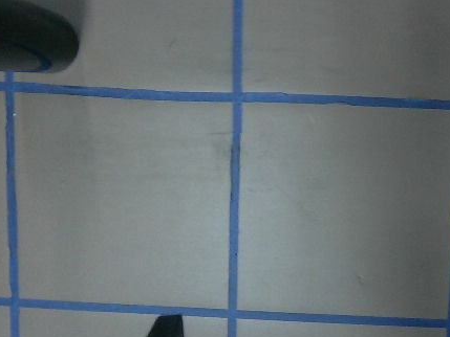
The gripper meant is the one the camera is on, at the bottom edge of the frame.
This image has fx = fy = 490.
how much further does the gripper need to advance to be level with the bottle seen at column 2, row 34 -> Around 23.7 cm to go.
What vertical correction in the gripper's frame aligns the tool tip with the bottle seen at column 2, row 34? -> It's 12.6 cm up in the gripper's frame.
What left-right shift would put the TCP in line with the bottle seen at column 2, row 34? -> Should be 24.1 cm to the left.
